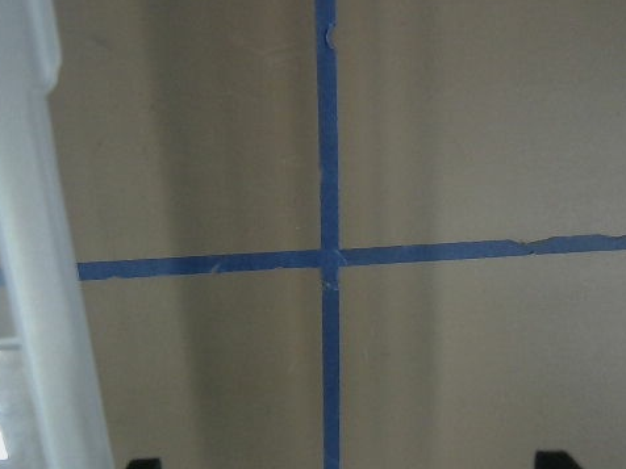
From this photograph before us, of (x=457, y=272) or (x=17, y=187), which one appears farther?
(x=457, y=272)

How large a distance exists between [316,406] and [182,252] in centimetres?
12.2

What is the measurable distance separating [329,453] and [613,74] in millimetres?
268

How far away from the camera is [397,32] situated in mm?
304

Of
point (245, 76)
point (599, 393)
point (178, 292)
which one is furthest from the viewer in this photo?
point (599, 393)

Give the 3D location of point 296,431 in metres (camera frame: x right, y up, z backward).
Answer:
(-0.010, -0.118, -0.361)

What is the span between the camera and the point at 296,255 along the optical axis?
0.330 meters

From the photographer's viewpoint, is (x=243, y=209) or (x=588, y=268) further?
(x=588, y=268)

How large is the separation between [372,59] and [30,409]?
10.45 inches

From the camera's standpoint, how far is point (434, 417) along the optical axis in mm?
370

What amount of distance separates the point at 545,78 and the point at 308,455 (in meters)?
0.253

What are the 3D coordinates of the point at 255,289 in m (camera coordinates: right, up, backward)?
(-0.031, -0.030, -0.333)

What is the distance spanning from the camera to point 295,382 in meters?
0.352

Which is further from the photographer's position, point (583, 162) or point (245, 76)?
point (583, 162)

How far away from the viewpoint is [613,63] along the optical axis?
0.323 meters

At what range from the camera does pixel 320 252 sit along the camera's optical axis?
1.088 ft

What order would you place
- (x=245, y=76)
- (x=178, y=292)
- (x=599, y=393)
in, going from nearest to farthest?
(x=245, y=76) → (x=178, y=292) → (x=599, y=393)

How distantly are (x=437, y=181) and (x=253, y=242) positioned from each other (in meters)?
0.104

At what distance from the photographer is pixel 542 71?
0.319 m

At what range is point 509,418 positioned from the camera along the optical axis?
0.377 meters

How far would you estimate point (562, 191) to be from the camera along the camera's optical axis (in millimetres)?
339

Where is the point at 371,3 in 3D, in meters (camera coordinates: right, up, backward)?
(0.029, 0.113, -0.299)

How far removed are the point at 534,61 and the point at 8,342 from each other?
1.033 feet
